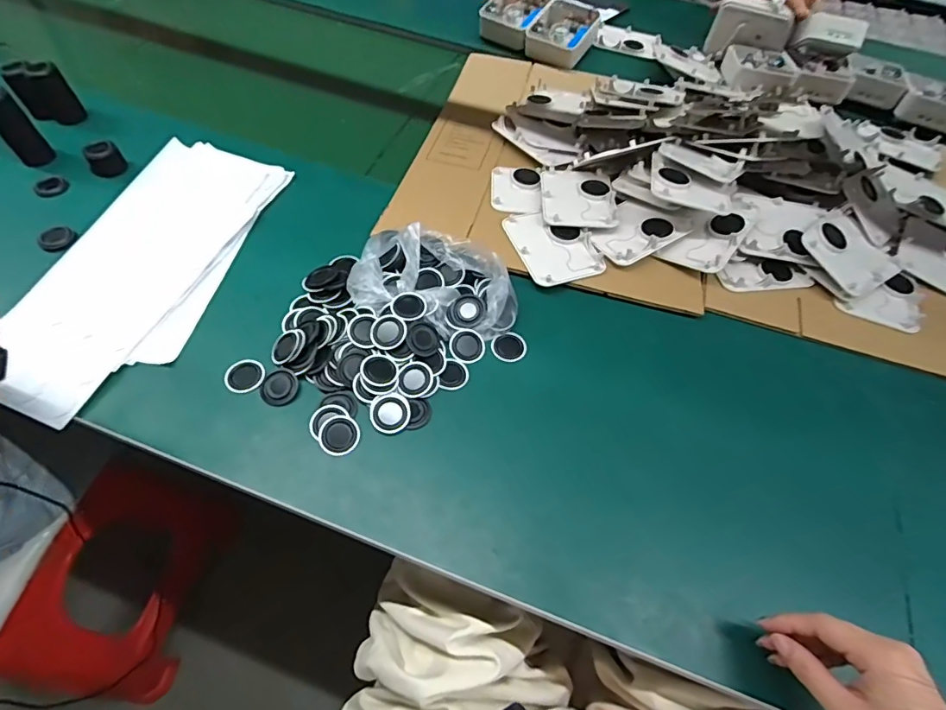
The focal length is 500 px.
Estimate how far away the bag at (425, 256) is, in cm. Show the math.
Edge pixels: (352, 265), (515, 321)
Actual size ≈ 19.6 cm
Apparent size = √((515 - 352)² + (321 - 265)²) = 172 px
Distance from the camera = focal length × actual size / apparent size = 500 × 19.6 / 172 = 57.0 cm
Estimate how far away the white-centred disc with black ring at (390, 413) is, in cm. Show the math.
Edge pixels: (390, 392), (390, 434)
Actual size ≈ 4.2 cm
Apparent size = 434 - 392 = 42 px
Distance from the camera = focal length × actual size / apparent size = 500 × 4.2 / 42 = 50.0 cm
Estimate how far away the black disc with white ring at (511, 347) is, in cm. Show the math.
Edge pixels: (490, 347), (527, 347)
Actual size ≈ 4.1 cm
Apparent size = 527 - 490 = 37 px
Distance from the camera = focal length × actual size / apparent size = 500 × 4.1 / 37 = 55.4 cm
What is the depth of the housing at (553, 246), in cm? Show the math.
Edge pixels: (502, 222), (606, 268)
Actual size ≈ 14.4 cm
Apparent size = √((606 - 502)² + (268 - 222)²) = 114 px
Distance from the camera = focal length × actual size / apparent size = 500 × 14.4 / 114 = 63.2 cm
